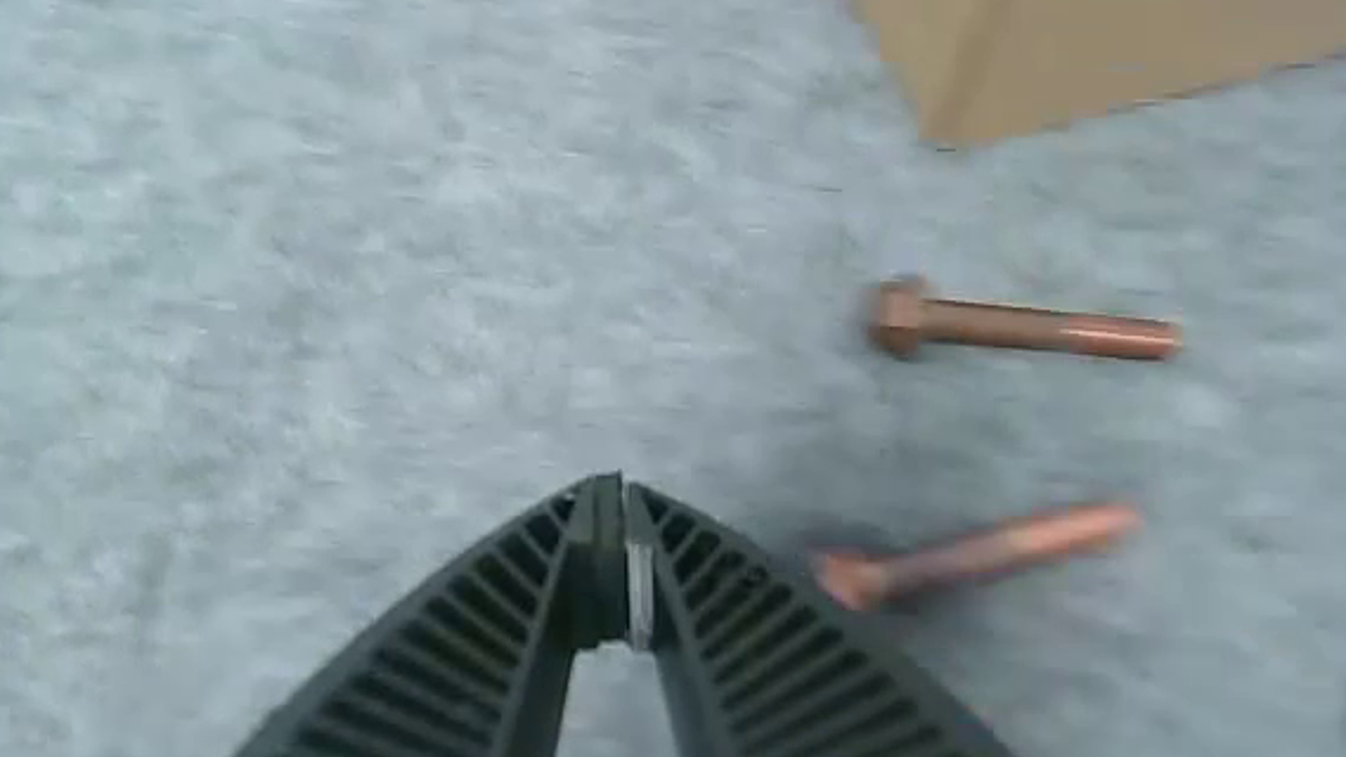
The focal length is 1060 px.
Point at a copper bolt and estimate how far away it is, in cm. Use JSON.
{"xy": [909, 320], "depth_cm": 24.2}
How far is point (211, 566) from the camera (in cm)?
22.2
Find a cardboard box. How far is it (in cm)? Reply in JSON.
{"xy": [1025, 8], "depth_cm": 24.3}
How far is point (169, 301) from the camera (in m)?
0.25
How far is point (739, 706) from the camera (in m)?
0.09
